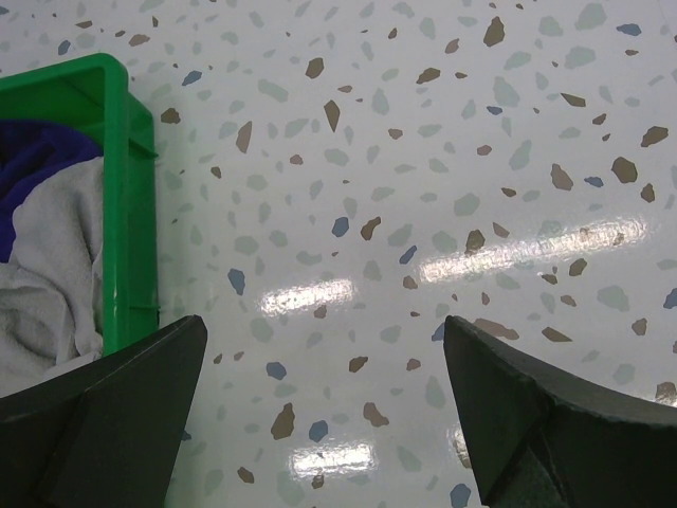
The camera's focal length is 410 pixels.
Report the depth value at the spot at pixel <461, 236>. Give it in cm. Round it. Say it as you would aloud. twenty-nine centimetres
What's the straight distance from the spot at pixel <441, 176> over to the spot at pixel <39, 446> (cm)? Round it. Say it as you would aloud. twenty-eight centimetres
depth of the spot at pixel <441, 176>
Give it in cm. Round it. Say it as you would aloud. thirty centimetres
What's the length of the vector from the spot at pixel <461, 236> to the spot at pixel <601, 398> (cm)? Round it. Say it as you would aloud. twenty-two centimetres
Distance of the spot at pixel <601, 398> from camera < 11 centimetres? yes
Estimate how far the spot at pixel <38, 150> lies from the spot at pixel <409, 288> in the physical scene. Give it in cm. Round it. Say it as you would aloud. thirty-four centimetres
the depth at the spot at pixel <409, 288> (cm)? Round it. Say it as you would aloud. twenty-nine centimetres
